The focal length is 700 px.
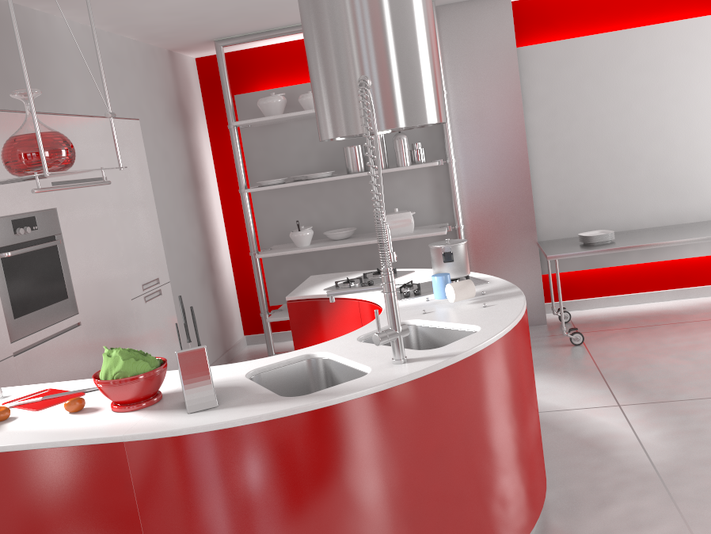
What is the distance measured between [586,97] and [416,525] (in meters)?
4.17

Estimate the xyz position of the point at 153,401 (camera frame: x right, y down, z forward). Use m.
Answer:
(-0.63, 0.42, 2.21)

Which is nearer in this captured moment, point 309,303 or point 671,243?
point 309,303

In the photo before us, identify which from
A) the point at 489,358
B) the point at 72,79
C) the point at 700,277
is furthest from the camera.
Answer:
the point at 700,277

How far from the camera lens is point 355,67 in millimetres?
3162

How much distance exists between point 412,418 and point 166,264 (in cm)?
337

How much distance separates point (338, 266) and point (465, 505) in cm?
377

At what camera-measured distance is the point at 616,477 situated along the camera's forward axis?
10.1ft

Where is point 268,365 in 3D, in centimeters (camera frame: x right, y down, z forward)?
(-30, 35, 247)

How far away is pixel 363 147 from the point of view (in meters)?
5.32

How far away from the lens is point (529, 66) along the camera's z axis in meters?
5.42

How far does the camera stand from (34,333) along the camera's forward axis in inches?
140

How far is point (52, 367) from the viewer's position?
12.0 feet

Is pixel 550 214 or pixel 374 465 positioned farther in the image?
pixel 550 214

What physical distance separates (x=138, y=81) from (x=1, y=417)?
330 cm

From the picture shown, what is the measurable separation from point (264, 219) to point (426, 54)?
3000 mm

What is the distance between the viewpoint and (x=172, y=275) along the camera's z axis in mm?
5181

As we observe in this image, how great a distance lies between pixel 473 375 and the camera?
230 centimetres

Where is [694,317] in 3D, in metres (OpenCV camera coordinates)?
(2.56, 0.38, 5.27)

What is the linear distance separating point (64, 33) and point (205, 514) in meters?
3.24

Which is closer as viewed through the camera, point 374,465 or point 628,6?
point 374,465

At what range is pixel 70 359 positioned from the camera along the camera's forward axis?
382 centimetres

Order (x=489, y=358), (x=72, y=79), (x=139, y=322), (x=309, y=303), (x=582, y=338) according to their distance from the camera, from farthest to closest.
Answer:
(x=582, y=338), (x=139, y=322), (x=72, y=79), (x=309, y=303), (x=489, y=358)
